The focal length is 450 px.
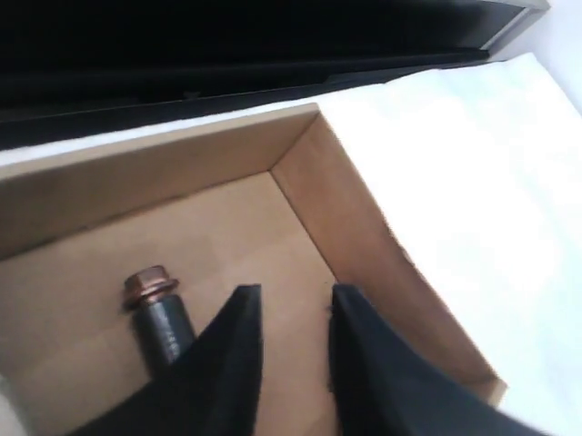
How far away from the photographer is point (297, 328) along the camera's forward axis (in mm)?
186

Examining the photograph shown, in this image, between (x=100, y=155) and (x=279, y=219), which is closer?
(x=100, y=155)

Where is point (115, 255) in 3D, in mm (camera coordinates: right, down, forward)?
(-62, 20, 158)

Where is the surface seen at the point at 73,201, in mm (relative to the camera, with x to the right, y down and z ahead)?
(-64, 1, 132)

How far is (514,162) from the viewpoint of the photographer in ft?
1.293

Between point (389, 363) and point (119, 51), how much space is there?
0.663ft

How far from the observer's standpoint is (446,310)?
17.6 centimetres

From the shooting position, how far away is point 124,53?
22.3cm

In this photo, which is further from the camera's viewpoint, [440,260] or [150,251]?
[440,260]

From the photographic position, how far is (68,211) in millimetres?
136

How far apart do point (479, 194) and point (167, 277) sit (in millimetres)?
254

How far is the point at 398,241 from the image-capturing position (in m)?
0.181

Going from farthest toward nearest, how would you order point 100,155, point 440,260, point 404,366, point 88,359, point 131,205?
point 440,260
point 131,205
point 88,359
point 100,155
point 404,366

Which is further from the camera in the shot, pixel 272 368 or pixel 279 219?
pixel 279 219

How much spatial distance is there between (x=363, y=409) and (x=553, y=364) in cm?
26.1

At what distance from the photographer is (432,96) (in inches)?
14.24

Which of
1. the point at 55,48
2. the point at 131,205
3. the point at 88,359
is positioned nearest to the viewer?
the point at 88,359

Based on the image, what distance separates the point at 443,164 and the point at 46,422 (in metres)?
0.278

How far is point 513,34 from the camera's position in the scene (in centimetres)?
59.5

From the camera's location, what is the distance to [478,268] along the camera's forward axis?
28.6 centimetres

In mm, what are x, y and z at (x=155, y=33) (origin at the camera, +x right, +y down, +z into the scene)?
(-67, -82, 224)

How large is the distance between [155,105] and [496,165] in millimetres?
283

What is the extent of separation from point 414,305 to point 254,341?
0.106 meters
